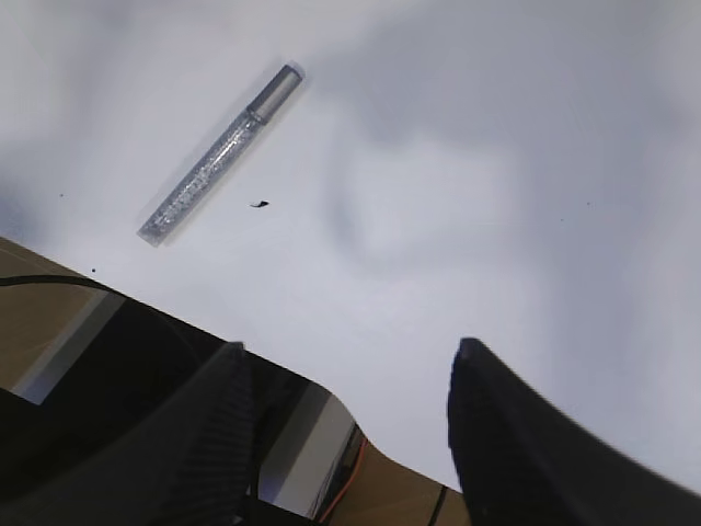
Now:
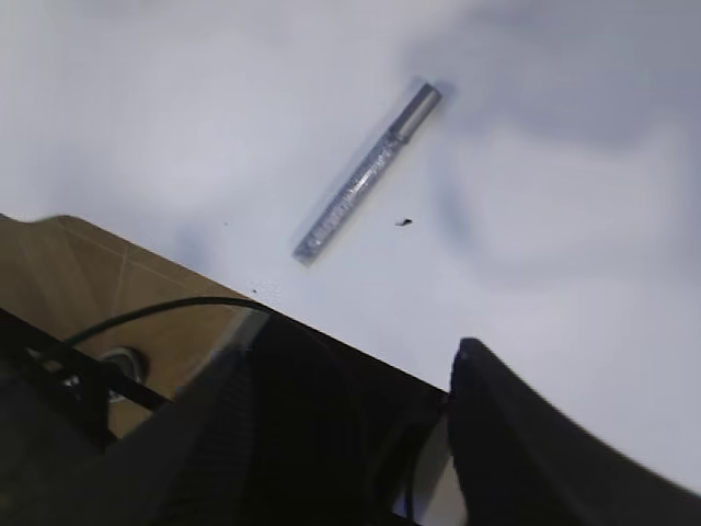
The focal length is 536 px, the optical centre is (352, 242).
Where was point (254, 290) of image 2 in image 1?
[93, 269]
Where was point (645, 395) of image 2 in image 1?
hidden
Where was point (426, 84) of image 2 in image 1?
[286, 66]
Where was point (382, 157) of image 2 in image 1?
[239, 136]
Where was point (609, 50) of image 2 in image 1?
[457, 51]
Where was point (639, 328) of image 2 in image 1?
[472, 312]
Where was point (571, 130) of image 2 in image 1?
[421, 125]
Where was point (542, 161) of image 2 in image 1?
[394, 152]
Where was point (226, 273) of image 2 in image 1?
[62, 250]
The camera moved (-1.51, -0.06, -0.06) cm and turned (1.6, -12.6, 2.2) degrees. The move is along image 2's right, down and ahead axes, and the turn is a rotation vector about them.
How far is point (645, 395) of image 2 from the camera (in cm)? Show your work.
In image 1: hidden, so can't triangulate
Depth ~ 29.0 cm
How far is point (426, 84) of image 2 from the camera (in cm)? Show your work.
In image 1: (286, 66)
Lens distortion: small
With the camera's turn undone = (286, 66) rotated by (-1.6, 12.6, -2.2) degrees = (398, 84)
Disparity in x = 398 - 426 = -28 px
Pixels from centre = 398 - 352 = 46 px
Depth = (focal length * move right - pixels from centre * move ahead) / disparity = (536 * (-1.51) - 46 * (-0.06)) / (-28) = (-809.36 - (-2.76)) / (-28) = -806.6 / (-28) = 28.8 cm
